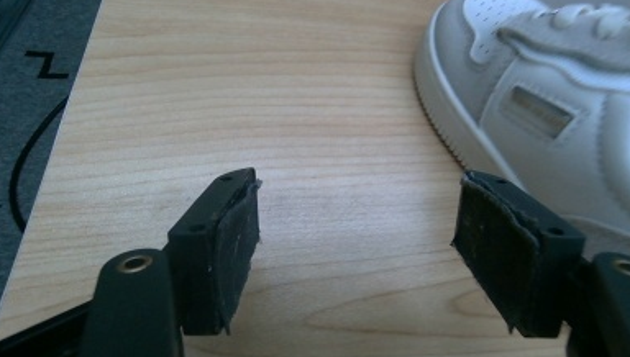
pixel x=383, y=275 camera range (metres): 0.12
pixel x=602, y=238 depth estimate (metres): 0.10
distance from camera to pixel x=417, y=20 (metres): 0.20
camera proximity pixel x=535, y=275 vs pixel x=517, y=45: pixel x=535, y=275
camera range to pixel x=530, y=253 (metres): 0.07
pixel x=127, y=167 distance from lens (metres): 0.13
